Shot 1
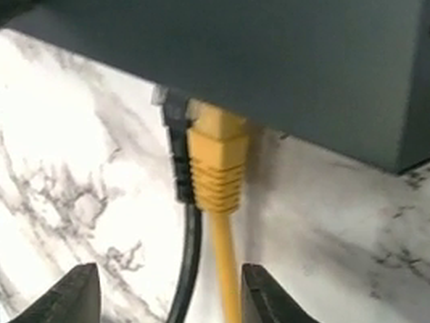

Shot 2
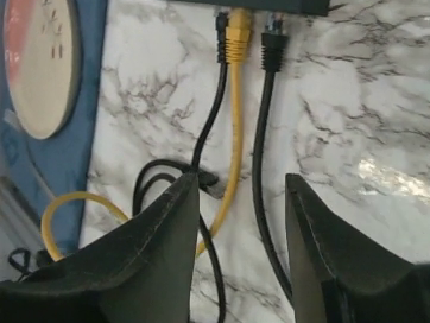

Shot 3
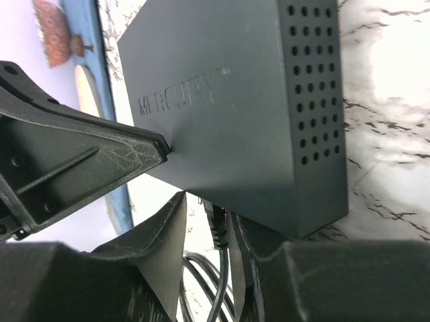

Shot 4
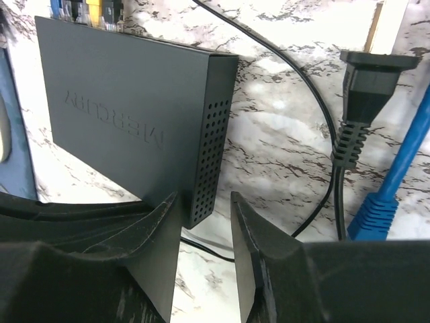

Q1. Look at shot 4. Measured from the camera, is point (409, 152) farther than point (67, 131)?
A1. Nope

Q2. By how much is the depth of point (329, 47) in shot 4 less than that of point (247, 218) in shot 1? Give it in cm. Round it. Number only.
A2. 7

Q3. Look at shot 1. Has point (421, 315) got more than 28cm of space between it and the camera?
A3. Nope

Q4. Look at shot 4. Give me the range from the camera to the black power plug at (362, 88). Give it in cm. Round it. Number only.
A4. 8

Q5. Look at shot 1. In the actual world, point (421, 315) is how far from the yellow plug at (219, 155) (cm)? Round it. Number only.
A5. 6

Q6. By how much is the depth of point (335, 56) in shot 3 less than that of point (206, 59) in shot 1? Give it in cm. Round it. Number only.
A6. 6

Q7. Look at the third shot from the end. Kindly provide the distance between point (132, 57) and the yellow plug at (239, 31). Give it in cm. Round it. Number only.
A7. 16

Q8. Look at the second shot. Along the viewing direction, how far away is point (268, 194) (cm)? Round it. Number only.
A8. 30

